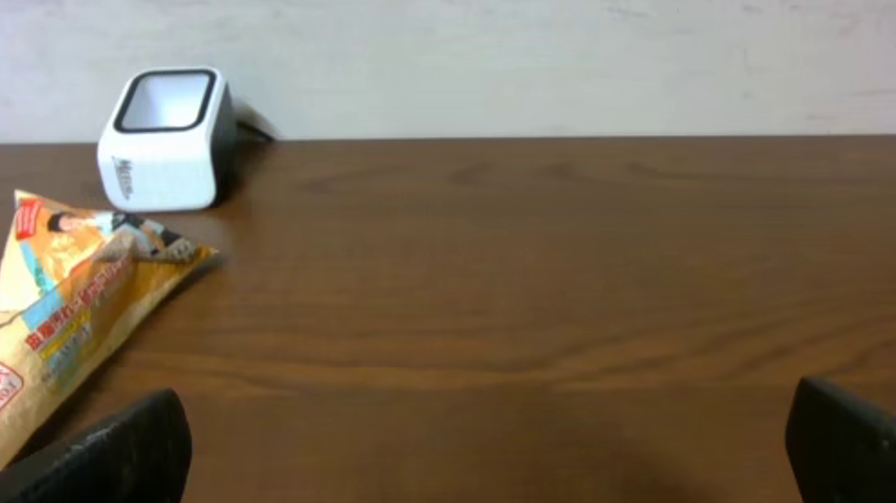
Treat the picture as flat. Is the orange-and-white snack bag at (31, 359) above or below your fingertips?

above

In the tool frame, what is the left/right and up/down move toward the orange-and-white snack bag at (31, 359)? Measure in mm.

left 211 millimeters, down 99 millimeters

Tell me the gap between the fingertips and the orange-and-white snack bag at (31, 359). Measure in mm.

277 millimeters

